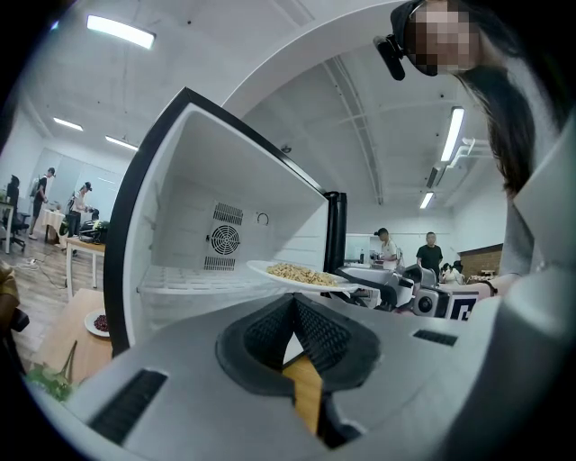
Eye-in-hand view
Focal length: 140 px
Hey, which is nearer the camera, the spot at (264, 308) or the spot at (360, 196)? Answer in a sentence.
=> When the spot at (264, 308) and the spot at (360, 196) are compared by distance to the camera, the closer is the spot at (264, 308).
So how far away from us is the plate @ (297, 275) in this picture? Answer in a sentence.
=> The depth of the plate @ (297, 275) is 15.7 cm.
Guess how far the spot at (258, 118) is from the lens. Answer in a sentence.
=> The z-distance from the camera to the spot at (258, 118) is 206.4 cm.
